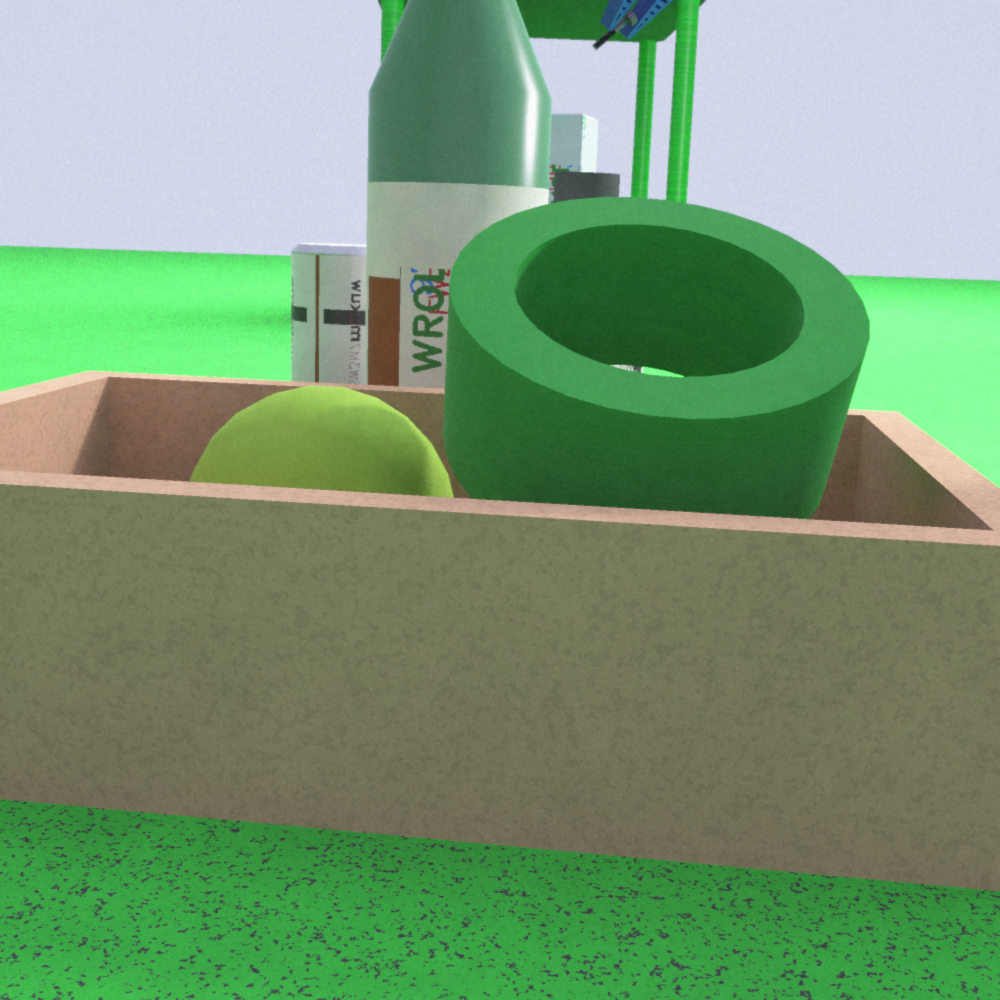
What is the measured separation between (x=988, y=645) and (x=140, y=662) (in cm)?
18.1

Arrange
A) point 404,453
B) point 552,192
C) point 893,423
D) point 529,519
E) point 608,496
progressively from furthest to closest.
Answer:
point 552,192 → point 893,423 → point 404,453 → point 608,496 → point 529,519

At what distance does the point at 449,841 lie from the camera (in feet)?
0.91

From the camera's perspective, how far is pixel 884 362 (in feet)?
4.65

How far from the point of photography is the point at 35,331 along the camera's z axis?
1.42 meters

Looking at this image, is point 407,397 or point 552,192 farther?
point 552,192

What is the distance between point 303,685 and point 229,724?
0.02 m

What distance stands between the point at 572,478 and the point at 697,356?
3.68 inches

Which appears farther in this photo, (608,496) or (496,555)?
(608,496)

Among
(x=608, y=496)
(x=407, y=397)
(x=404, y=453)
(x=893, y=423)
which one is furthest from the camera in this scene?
(x=407, y=397)

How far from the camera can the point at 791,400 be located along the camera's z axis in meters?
0.29

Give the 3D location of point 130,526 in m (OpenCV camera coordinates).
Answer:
(-0.080, 0.006, 0.272)

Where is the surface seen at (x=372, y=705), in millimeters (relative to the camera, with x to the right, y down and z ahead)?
(-28, 45, 274)

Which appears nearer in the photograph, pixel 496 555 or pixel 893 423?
pixel 496 555

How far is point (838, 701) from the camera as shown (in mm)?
261

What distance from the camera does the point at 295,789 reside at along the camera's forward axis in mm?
280

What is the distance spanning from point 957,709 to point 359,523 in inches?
5.13

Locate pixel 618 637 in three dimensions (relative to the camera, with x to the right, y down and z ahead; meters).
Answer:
(0.025, 0.029, 0.264)

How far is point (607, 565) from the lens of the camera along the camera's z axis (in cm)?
26.1

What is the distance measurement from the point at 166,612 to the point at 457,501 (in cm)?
6.9

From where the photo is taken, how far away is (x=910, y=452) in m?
0.36

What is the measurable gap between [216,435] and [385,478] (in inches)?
2.27

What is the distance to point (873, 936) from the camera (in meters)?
0.25
